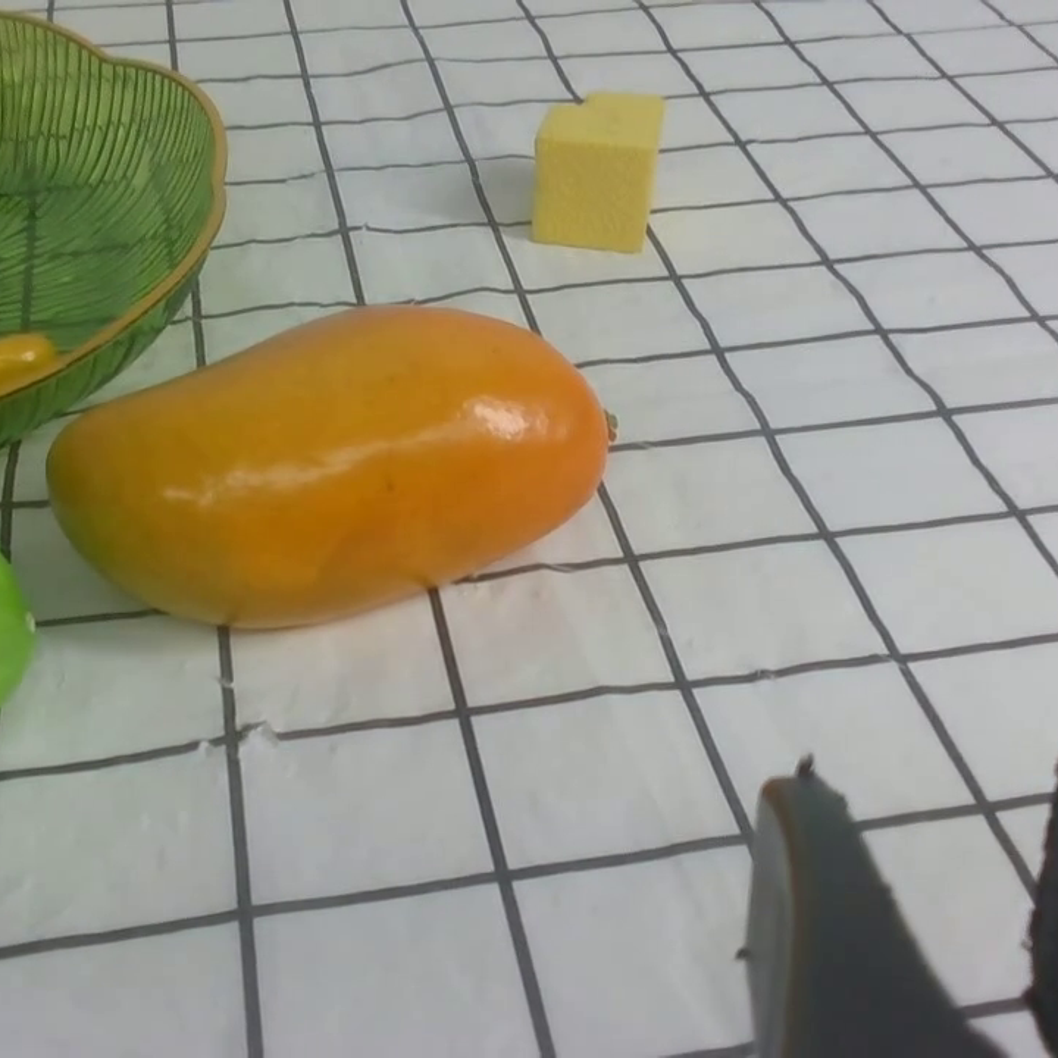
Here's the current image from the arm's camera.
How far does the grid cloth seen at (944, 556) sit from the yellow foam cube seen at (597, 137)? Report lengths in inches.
roughly 7 in
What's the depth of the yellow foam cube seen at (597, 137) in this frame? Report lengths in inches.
roughly 16 in
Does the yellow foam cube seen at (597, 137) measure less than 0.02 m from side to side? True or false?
false
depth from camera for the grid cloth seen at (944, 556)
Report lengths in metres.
roughly 0.31 m
